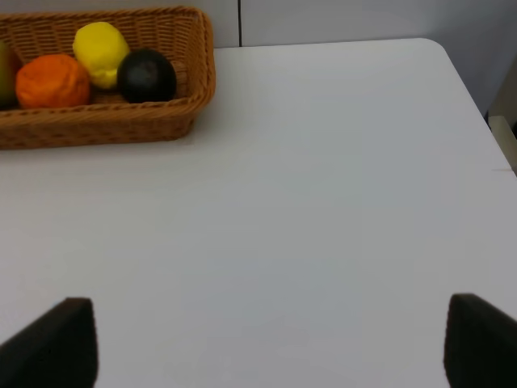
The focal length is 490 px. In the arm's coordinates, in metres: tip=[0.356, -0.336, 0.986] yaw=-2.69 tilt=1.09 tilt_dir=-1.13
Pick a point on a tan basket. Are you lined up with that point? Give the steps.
Tan basket: pixel (105, 122)
Where the gripper would land if lowered vertically: below the image
Offset right in the image ≈ -0.147 m
Offset up in the image ≈ 0.310 m
Image right, in the arm's axes = (cos(yaw), sin(yaw)) = (cos(-2.69), sin(-2.69)) = (-0.900, -0.436)
Image up, in the arm's axes = (-sin(yaw), cos(yaw)) = (0.436, -0.900)
Move = offset right × image right + offset up × image up = -0.147 × (-0.900, -0.436) + 0.310 × (0.436, -0.900) = (0.267, -0.215) m
Target = tip + move = (0.356, -0.336) + (0.267, -0.215) = (0.623, -0.551) m
Length of the move = √(0.267² + (-0.215)²) = 0.343 m
Lined up (within 0.02 m)? 0.343 ≥ 0.02, so no
